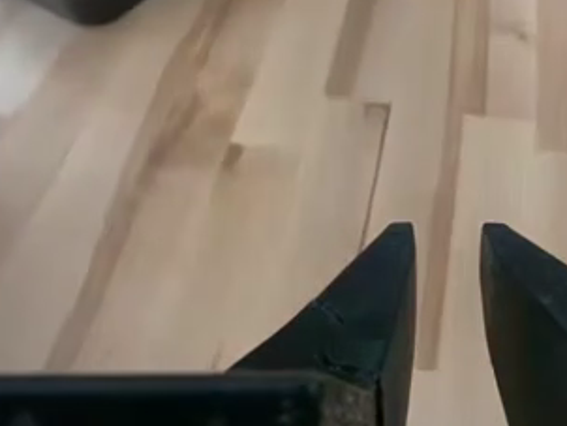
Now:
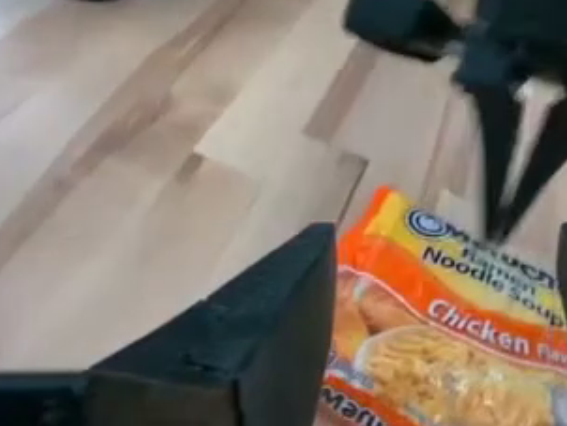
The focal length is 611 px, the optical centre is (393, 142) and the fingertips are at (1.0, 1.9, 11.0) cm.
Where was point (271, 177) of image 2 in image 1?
[306, 146]
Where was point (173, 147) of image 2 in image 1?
[212, 143]
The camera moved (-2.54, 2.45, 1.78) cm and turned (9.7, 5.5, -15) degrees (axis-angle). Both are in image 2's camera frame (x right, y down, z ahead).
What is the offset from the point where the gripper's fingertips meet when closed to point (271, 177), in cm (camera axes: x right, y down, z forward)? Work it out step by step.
Same point in image 1: (306, 146)
Lens distortion: small
Corrected for the turn = (306, 146) rotated by (-9.7, -5.5, 15) degrees = (232, 219)
Disparity in y = 219 - 177 = 42 px
Pixels from centre = 219 - 142 = 77 px
Depth = (focal length * move down - pixels from centre * move ahead) / disparity = (611 * 2.45 - 77 * 1.78) / 42 = (1496.95 - 137.06) / 42 = 1359.89 / 42 = 32.4 cm
Right of the camera = (x - centre x) * depth / focal length = (271 - 393) * 32.4 / 611 = -6.5 cm
Down from the camera = (y - centre y) * depth / focal length = (177 - 142) * 32.4 / 611 = 1.9 cm
Offset = (right, down, depth) - fingertips = (-6.5, 1.9, 32.4) - (1.0, 1.9, 11.0) = (-7.5, 0.0, 21.4) cm
Between the fingers? no
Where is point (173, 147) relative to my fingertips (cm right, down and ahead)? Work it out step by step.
Same point in image 1: (212, 143)
Lens distortion: small
Corrected for the turn = (212, 143) rotated by (-9.7, -5.5, 15) degrees = (137, 191)
Disparity in y = 191 - 147 = 44 px
Pixels from centre = 191 - 142 = 49 px
Depth = (focal length * move down - pixels from centre * move ahead) / disparity = (611 * 2.45 - 49 * 1.78) / 44 = (1496.95 - 87.22) / 44 = 1409.73 / 44 = 32.0 cm
Right of the camera = (x - centre x) * depth / focal length = (173 - 393) * 32.0 / 611 = -11.5 cm
Down from the camera = (y - centre y) * depth / focal length = (147 - 142) * 32.0 / 611 = 0.3 cm
Offset = (right, down, depth) - fingertips = (-11.5, 0.3, 32.0) - (1.0, 1.9, 11.0) = (-12.5, -1.6, 21.0) cm
Between the fingers? no
